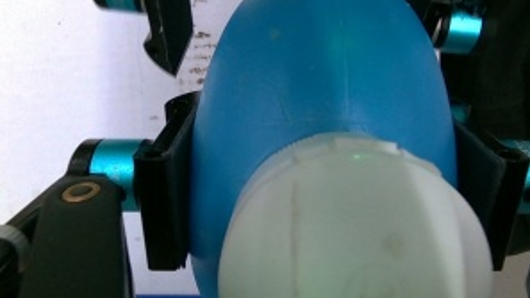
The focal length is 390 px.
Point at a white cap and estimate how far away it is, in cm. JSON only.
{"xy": [356, 247], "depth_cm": 5.2}
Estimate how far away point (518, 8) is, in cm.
39.5
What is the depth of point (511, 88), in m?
0.398
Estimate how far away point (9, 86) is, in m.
0.382
